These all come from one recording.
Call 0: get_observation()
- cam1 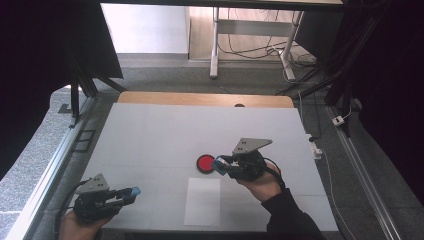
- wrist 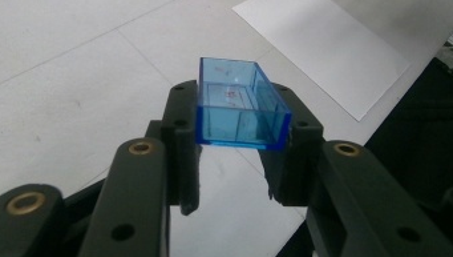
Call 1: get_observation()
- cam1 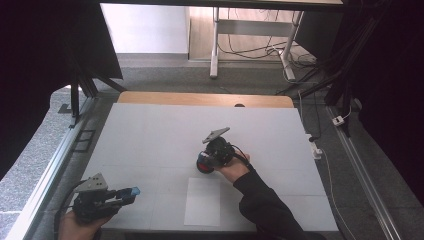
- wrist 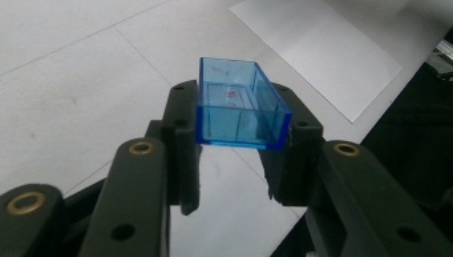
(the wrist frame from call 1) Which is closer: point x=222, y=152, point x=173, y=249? Point x=173, y=249
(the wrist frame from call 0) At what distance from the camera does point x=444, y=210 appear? ~64mm
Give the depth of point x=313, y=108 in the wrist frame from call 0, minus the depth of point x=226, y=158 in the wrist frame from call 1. 39mm
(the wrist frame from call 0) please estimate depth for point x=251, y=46 ~252mm
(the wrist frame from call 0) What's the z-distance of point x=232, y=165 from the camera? ~195mm
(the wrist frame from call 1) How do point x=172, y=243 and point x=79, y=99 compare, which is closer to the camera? Point x=172, y=243
